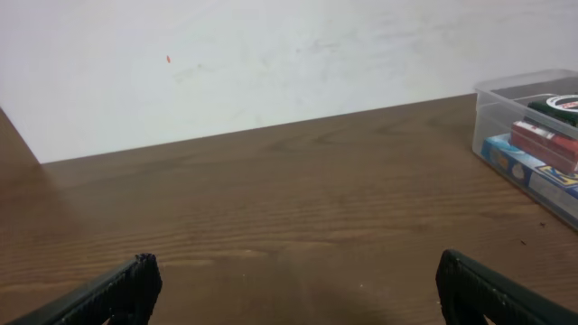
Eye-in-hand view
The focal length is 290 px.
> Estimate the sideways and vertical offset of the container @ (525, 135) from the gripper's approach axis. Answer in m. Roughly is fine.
0.28 meters to the right; 0.05 meters down
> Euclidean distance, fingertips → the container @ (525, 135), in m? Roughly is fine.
approx. 0.39 meters
